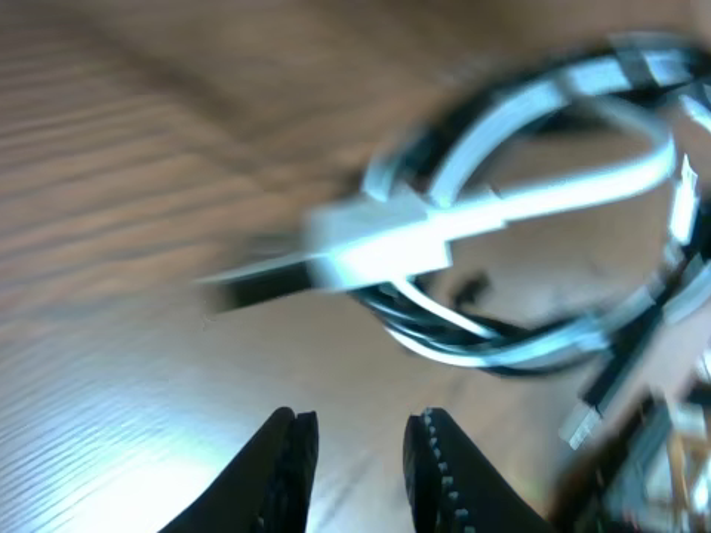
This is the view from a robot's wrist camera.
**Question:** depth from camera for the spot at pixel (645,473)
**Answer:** 0.520 m

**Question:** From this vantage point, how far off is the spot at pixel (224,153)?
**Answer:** 0.277 m

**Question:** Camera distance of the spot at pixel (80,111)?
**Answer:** 0.236 m

